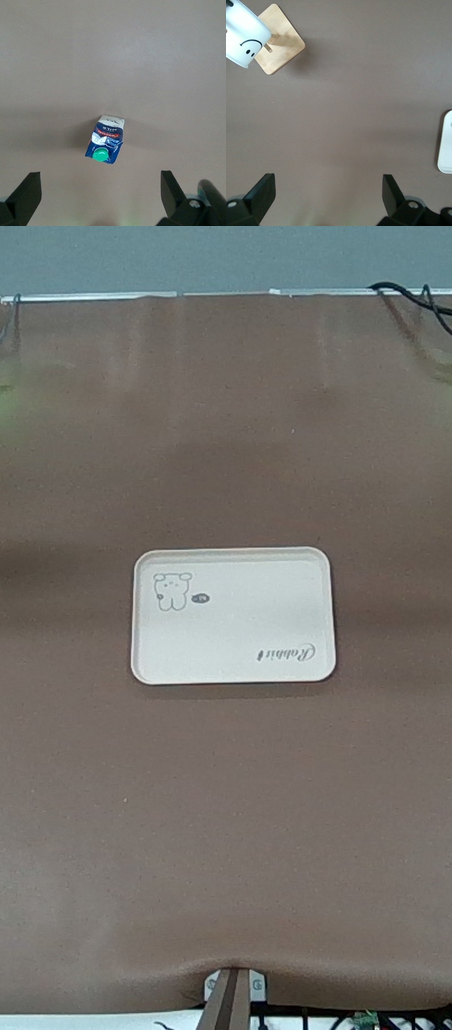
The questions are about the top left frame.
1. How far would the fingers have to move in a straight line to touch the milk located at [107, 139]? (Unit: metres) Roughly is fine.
0.29m.
